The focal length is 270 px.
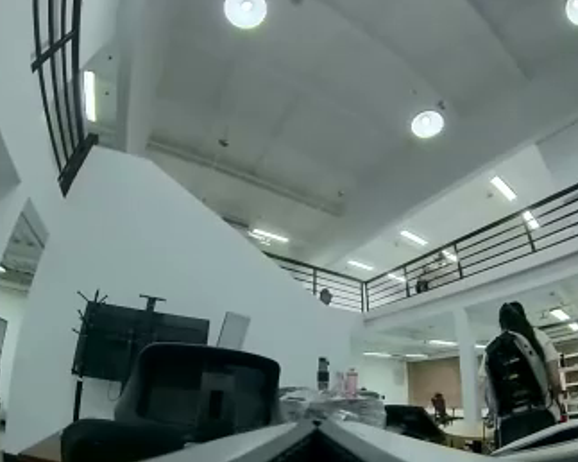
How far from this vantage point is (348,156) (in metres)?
6.39

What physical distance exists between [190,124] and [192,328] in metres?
5.02

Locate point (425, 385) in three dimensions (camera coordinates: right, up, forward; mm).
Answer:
(4539, -5058, 7294)

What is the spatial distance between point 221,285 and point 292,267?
3.46 m

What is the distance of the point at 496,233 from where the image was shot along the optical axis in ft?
13.40

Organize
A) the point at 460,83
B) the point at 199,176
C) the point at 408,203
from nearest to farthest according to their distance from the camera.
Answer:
1. the point at 460,83
2. the point at 408,203
3. the point at 199,176

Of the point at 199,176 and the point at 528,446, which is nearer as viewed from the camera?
the point at 528,446

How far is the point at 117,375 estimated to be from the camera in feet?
6.26

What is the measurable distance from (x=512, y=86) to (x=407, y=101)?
213.9 cm

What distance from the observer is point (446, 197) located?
247.97 inches

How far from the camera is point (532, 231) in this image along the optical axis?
3.31 meters

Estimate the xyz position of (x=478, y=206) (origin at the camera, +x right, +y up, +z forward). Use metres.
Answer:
(5.048, 0.842, 6.349)

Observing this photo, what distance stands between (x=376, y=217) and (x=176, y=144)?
17.197 ft

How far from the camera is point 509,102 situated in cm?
399.8

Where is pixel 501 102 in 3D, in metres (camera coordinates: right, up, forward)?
(3.870, 2.617, 4.124)

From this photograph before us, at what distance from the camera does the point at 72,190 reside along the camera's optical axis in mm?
2727

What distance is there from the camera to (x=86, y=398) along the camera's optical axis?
1773 mm

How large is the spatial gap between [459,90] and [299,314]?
5.14 meters

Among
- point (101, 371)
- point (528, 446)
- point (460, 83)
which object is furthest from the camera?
point (460, 83)

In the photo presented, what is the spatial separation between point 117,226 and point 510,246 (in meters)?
5.77

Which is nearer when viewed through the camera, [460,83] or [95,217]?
[95,217]

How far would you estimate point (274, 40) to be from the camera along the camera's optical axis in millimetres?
4448
